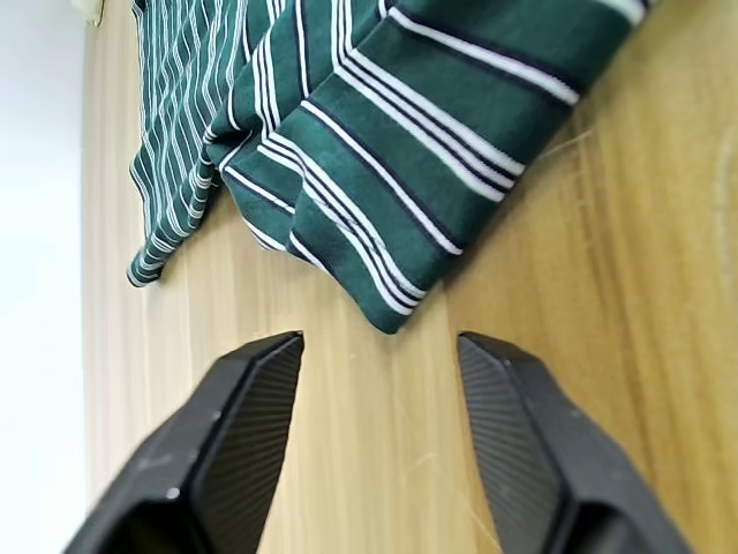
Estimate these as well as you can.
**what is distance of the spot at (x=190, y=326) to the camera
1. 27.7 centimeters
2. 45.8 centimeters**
1

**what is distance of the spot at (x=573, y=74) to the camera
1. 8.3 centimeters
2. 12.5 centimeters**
1

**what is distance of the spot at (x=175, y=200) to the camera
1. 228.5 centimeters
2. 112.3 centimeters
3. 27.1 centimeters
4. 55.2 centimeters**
3

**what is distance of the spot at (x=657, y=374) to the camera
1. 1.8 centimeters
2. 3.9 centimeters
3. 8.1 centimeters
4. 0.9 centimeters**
3

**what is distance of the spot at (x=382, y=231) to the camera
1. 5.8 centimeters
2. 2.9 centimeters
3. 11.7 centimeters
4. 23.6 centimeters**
3

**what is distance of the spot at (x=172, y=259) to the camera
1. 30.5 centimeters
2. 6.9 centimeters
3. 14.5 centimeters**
1

